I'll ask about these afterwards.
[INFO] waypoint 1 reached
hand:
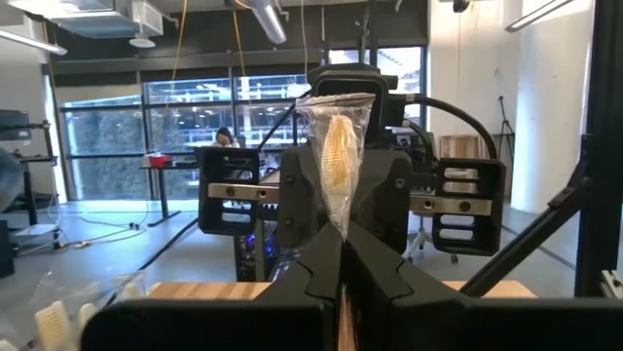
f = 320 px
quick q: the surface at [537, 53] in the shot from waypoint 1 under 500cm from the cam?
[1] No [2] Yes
[2] Yes
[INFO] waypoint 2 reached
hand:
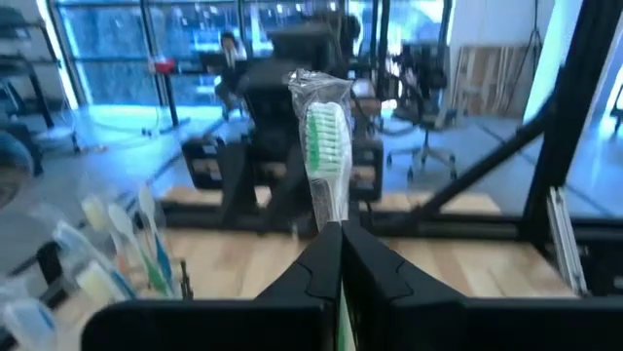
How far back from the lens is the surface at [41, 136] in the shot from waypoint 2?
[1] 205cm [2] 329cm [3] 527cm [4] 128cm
[2] 329cm
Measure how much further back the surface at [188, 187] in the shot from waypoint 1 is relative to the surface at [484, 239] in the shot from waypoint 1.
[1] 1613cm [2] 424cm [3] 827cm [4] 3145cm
[2] 424cm
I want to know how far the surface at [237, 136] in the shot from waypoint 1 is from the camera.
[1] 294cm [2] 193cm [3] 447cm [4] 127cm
[3] 447cm
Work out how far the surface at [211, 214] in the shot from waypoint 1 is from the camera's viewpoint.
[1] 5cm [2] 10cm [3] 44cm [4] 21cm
[4] 21cm
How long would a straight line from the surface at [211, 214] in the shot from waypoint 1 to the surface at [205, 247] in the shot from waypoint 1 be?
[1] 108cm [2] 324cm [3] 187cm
[2] 324cm
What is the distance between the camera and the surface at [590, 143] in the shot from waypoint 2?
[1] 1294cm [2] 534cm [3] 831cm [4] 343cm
[4] 343cm
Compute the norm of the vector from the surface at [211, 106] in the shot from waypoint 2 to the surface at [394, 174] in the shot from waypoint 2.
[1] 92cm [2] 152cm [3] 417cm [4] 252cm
[4] 252cm
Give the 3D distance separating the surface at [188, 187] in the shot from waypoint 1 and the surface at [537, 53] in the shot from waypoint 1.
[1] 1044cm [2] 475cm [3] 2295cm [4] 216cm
[2] 475cm
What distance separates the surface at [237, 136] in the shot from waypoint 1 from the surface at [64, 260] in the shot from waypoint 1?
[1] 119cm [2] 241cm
[2] 241cm
